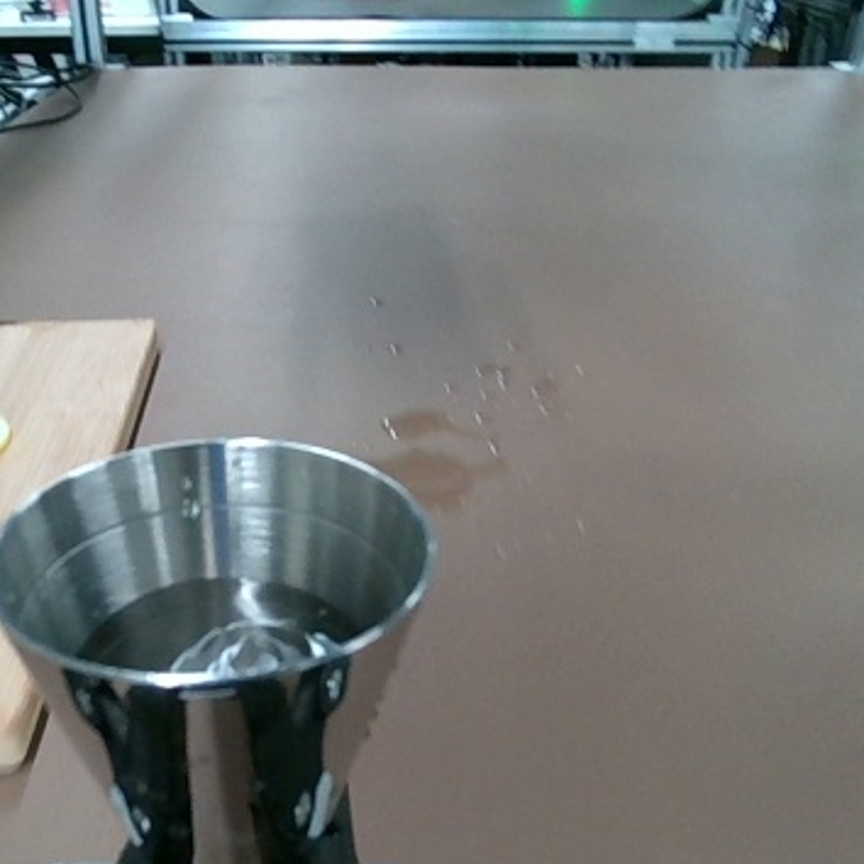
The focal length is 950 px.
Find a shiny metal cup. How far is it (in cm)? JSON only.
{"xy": [206, 601], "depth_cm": 12.7}
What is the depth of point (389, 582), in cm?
11.6
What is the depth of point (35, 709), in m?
0.322
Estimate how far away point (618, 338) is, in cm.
59.8
